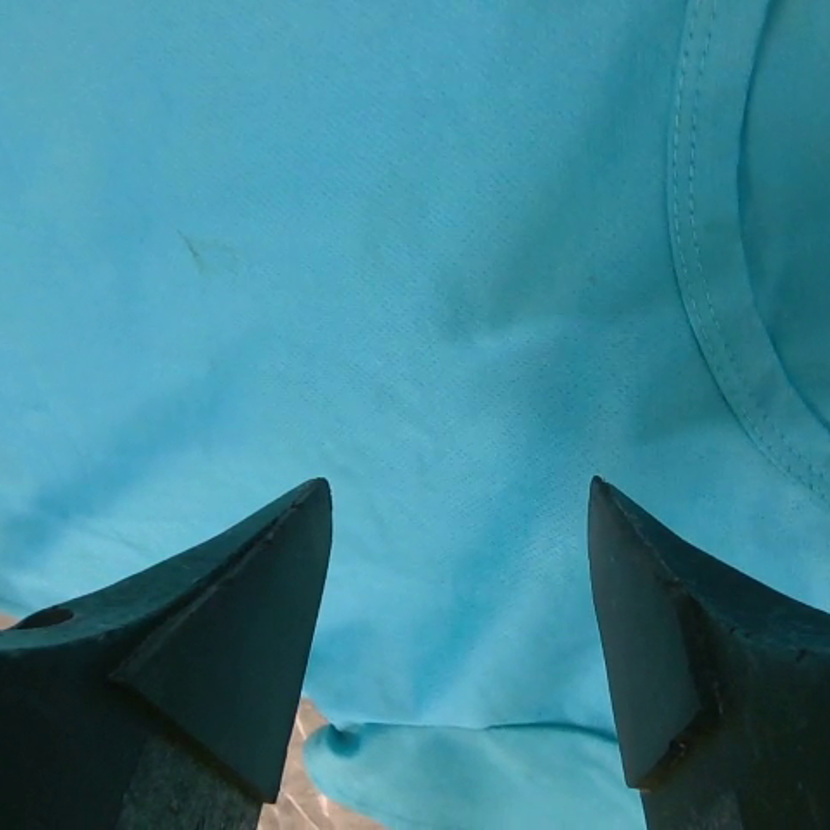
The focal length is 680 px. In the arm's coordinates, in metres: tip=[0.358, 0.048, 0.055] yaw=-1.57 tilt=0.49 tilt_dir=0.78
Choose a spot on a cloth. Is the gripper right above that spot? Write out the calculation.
Cloth: at (460, 258)
Spot straight below the gripper: (515, 409)
Offset right in the picture ≈ -0.014 m
Offset up in the picture ≈ 0.040 m
Picture right, in the arm's axes = (cos(yaw), sin(yaw)) = (cos(-1.57), sin(-1.57)) = (0.001, -1.000)
Picture up, in the arm's axes = (-sin(yaw), cos(yaw)) = (1.000, 0.001)
Move = offset right * picture right + offset up * picture up = -0.014 * (0.001, -1.000) + 0.040 * (1.000, 0.001) = (0.040, 0.014) m
Target = tip + move = (0.358, 0.048) + (0.040, 0.014) = (0.398, 0.062) m
Distance to move = sqrt(0.040^2 + 0.014^2) = 0.042 m
Lined up (within 0.02 m)? 0.042 >= 0.02, so no
